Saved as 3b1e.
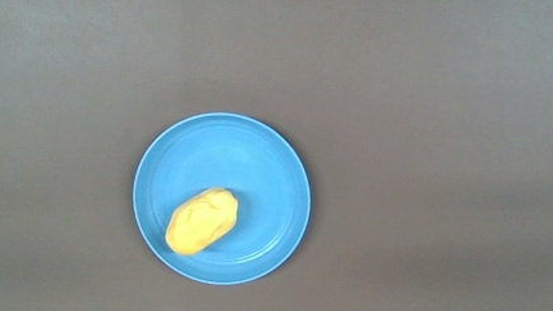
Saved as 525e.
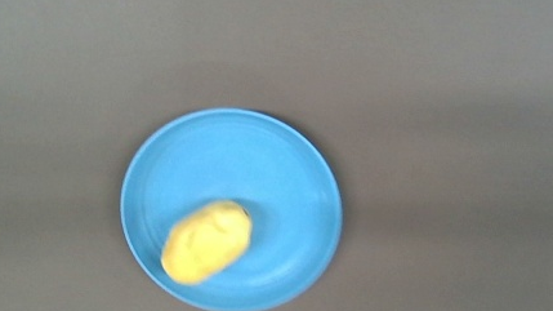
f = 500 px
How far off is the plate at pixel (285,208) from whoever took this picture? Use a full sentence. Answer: Looking through the camera, the plate at pixel (285,208) is about 18.5 in away.
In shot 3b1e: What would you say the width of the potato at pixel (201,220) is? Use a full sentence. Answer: A grasp on the potato at pixel (201,220) requires a jaw opening of about 2.1 in.
